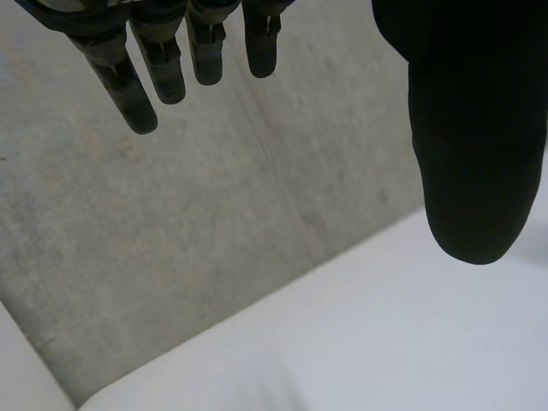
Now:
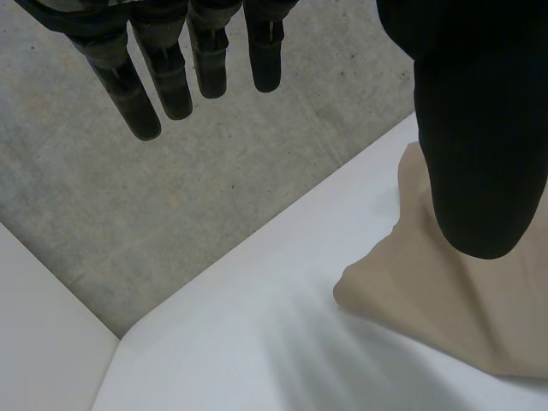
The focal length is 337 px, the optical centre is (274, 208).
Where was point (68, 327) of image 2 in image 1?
[30, 399]
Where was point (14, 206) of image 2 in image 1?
[2, 265]
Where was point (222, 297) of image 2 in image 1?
[191, 391]
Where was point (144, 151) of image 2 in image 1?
[141, 231]
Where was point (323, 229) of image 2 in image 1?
[294, 340]
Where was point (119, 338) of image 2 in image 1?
[77, 407]
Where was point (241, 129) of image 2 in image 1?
[234, 223]
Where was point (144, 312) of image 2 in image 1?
[106, 383]
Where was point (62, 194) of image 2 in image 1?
[53, 259]
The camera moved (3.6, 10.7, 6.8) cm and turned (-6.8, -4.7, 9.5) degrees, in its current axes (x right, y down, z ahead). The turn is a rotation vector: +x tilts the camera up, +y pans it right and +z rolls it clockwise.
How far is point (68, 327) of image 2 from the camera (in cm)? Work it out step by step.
Same point in image 1: (30, 399)
Lens distortion: small
Corrected for the turn = (30, 399) rotated by (6.8, 4.7, -9.5) degrees = (110, 373)
Disparity in y = 373 - 327 = 46 px
Pixels from centre = 373 - 208 = 165 px
Depth = (focal length · move down - pixels from centre · move ahead) / disparity = (337 · 10.7 - 165 · 6.8) / 46 = (3605.9 - 1122) / 46 = 2483.9 / 46 = 54.0 cm
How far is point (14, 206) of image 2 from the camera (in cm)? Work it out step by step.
Same point in image 1: (2, 265)
Lens distortion: small
Corrected for the turn = (2, 265) rotated by (6.8, 4.7, -9.5) degrees = (58, 261)
Disparity in y = 261 - 206 = 55 px
Pixels from centre = 261 - 208 = 53 px
Depth = (focal length · move down - pixels from centre · move ahead) / disparity = (337 · 10.7 - 53 · 6.8) / 55 = (3605.9 - 360.4) / 55 = 3245.5 / 55 = 59.0 cm
